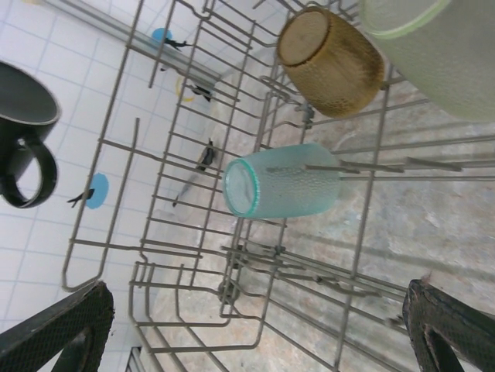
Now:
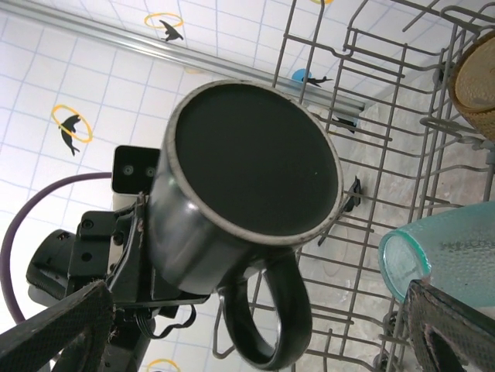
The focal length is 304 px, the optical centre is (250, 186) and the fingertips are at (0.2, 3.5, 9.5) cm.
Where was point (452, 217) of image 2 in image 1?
[277, 151]
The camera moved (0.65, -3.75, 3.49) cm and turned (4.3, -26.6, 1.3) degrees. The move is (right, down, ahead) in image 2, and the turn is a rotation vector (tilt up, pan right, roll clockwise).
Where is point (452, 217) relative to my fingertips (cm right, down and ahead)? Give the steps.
In image 1: (277, 151)
Lens distortion: small
With the camera's turn undone = (277, 151) rotated by (-4.3, 26.6, -1.3) degrees = (436, 168)
Shift in y = 168 - 217 = -49 px
Pixels from centre = 168 - 186 = -18 px
Depth = (focal length * move down - pixels from centre * move ahead) / shift = (304 * (-3.75) - (-18) * 3.49) / (-49) = (-1140 - (-62.82)) / (-49) = -1077.18 / (-49) = 22.0 cm
Right of the camera ≈ 14.9 cm
Down from the camera ≈ 2.3 cm
From the fingertips = (right, down, depth) - fingertips = (14.9, 2.3, 22.0) - (0.2, 3.5, 9.5) = (14.7, -1.2, 12.5) cm
Between the fingers? no
